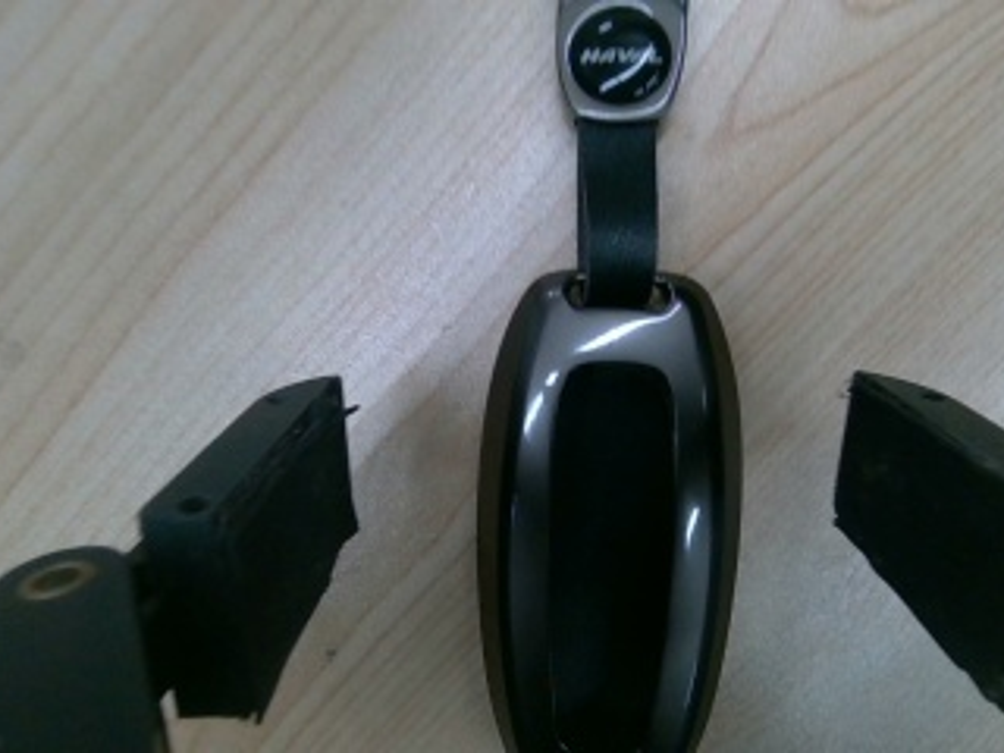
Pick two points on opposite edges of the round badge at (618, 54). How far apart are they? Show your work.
Actual size: about 1.6 cm
Edge pixels: (569, 54), (669, 54)
Size in the image = 669 - 569 = 100 px
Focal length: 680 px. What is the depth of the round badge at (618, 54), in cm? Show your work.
Depth = focal length * actual size / size in the image = 680 * 1.6 / 100 = 10.9 cm
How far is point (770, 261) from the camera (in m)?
0.117
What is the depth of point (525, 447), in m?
0.102
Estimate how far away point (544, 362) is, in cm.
10.2
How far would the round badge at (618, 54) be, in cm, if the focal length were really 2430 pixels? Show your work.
Depth = focal length * actual size / size in the image = 2430 * 1.6 / 100 = 38.9 cm
